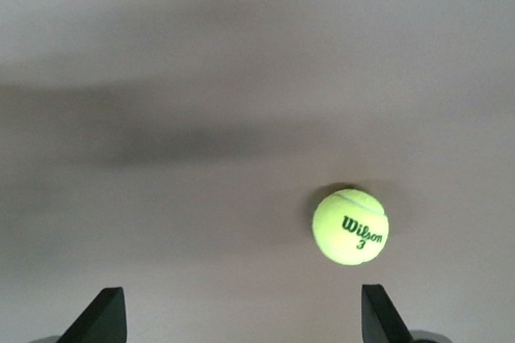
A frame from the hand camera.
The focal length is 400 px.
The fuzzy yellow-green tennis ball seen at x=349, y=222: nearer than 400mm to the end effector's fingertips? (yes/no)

yes

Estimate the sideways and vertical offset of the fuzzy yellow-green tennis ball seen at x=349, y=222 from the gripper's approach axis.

82mm to the right, then 29mm down

